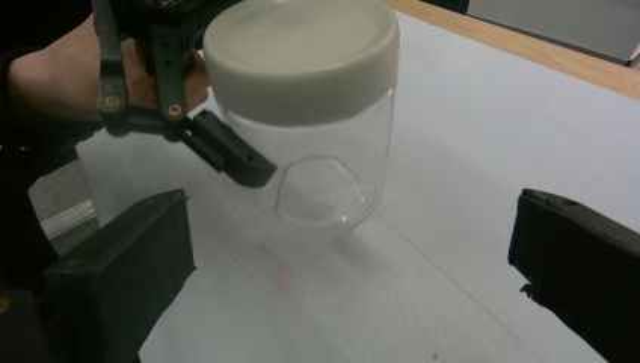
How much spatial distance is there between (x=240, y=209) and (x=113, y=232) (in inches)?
9.08

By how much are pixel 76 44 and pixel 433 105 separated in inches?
12.74

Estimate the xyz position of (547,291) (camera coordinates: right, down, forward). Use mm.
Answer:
(53, 26, 76)

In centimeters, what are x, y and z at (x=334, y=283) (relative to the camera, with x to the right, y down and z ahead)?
(1.1, 7.5, 24.0)

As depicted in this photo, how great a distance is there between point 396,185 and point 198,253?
17.9cm

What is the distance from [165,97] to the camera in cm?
13.5

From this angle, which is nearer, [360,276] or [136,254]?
[136,254]

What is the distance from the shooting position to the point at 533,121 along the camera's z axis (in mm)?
333

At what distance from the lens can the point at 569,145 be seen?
1.006 feet

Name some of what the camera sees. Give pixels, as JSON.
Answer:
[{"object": "clear jar", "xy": [332, 152]}]

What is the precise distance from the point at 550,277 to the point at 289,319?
183mm

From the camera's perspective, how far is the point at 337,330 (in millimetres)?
218

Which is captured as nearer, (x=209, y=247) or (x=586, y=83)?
(x=209, y=247)

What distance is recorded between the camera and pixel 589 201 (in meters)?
0.267

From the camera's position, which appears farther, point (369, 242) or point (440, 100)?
point (440, 100)

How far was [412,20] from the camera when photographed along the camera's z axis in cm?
50.8

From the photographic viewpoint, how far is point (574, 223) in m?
0.069

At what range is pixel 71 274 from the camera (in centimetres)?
5.4
